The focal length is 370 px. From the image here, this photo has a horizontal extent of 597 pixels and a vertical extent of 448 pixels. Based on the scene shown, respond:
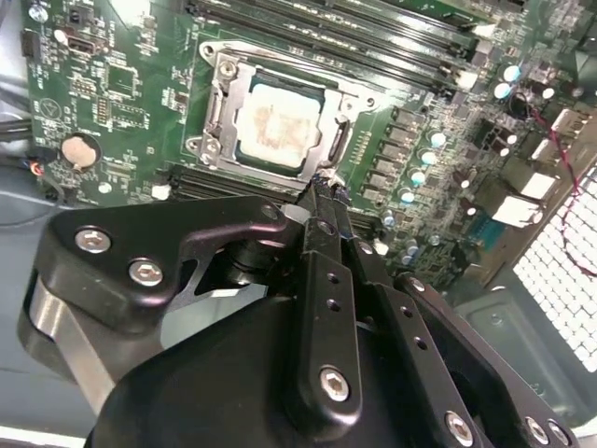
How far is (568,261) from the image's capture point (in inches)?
7.64

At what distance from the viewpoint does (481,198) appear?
0.777ft

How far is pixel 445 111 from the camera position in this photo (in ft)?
0.704

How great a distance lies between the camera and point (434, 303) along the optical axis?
111 millimetres

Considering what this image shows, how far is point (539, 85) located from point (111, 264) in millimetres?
231

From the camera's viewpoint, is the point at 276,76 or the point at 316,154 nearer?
the point at 276,76

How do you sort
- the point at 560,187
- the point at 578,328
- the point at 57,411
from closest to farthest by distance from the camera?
1. the point at 57,411
2. the point at 578,328
3. the point at 560,187

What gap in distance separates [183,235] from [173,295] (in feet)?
0.056

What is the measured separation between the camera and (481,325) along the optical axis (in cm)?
21.6

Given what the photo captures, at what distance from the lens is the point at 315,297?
0.267 feet

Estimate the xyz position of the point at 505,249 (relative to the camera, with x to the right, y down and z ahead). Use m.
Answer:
(0.136, 0.018, 0.239)

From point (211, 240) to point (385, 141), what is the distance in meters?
0.162

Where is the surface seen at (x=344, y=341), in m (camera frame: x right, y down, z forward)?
(0.009, 0.023, 0.073)

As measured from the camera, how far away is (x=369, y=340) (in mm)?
87

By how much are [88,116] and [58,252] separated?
187mm

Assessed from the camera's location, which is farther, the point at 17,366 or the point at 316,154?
the point at 316,154

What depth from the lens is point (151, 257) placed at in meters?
0.073

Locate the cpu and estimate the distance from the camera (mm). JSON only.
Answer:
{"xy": [278, 119], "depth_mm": 210}
